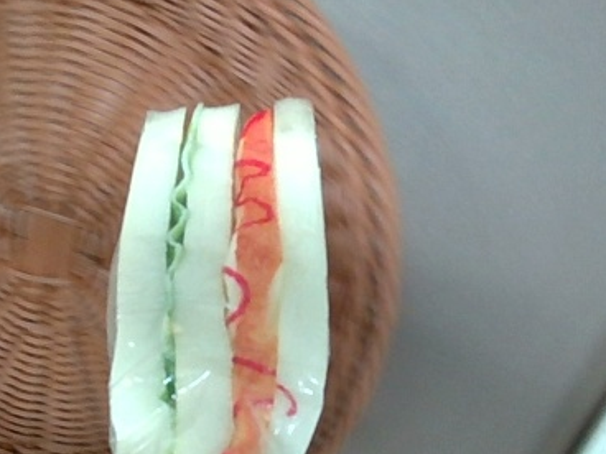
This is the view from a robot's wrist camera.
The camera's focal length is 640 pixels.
Question: Let me check the distance from pixel x=97, y=433 to pixel x=206, y=237. Give it in millimeters. Tell me briefly.
Answer: The Euclidean distance from pixel x=97, y=433 to pixel x=206, y=237 measures 191 mm.

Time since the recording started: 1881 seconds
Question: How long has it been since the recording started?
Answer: 1881 seconds

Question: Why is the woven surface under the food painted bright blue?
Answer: It isn't blue; it's brown.

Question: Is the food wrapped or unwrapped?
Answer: Wrapped in clear plastic.

Question: What's the depth to pixel x=372, y=143, in millimeters? Tell me briefly.
Answer: The camera is separated from pixel x=372, y=143 by 232 mm.

Question: The sandwich at x=216, y=382: less than 100 mm from camera?
Answer: no

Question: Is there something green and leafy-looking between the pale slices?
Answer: Yes, a wavy green strip.

